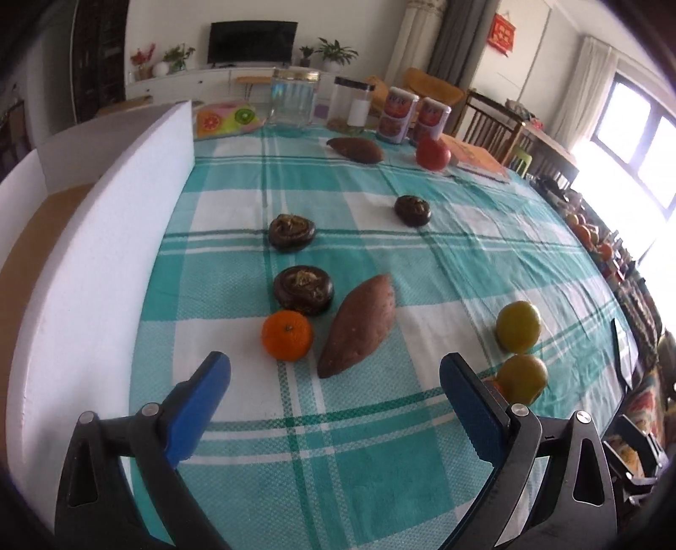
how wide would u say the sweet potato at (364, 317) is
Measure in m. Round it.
0.04m
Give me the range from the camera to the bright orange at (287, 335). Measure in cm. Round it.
16cm
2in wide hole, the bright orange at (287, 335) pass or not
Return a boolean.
true
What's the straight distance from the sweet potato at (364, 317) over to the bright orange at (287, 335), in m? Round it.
0.05m
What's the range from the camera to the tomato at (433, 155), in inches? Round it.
16in
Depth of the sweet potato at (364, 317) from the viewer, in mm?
168mm
